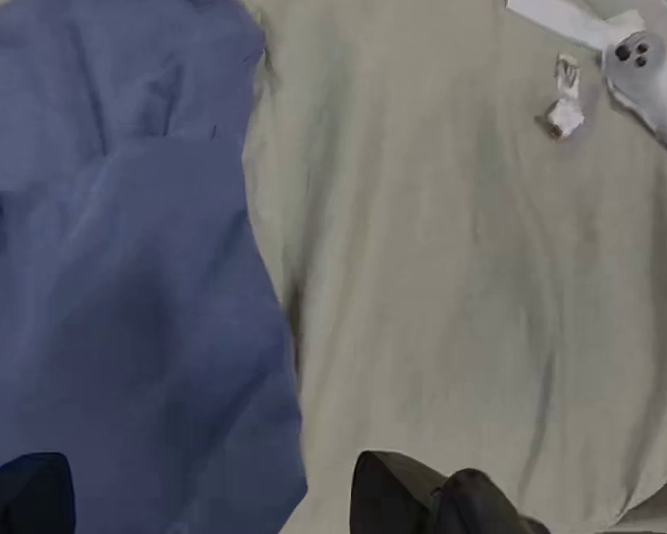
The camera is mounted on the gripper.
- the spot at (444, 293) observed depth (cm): 20
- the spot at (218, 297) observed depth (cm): 18
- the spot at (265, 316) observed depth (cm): 18
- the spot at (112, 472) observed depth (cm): 16
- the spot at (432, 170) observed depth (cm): 24
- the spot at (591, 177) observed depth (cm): 25
